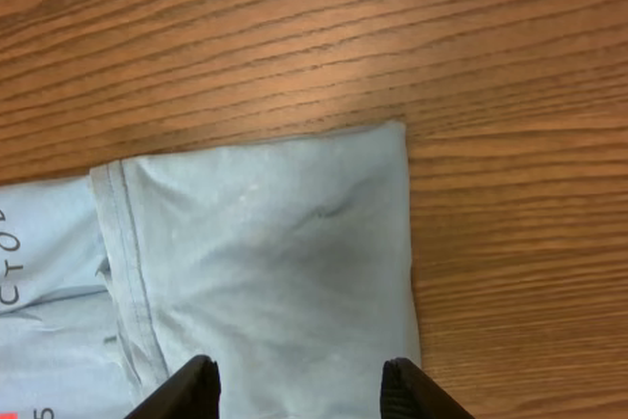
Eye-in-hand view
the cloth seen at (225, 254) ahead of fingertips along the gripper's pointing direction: 157mm.
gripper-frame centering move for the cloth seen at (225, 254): Left: 44mm and down: 56mm.
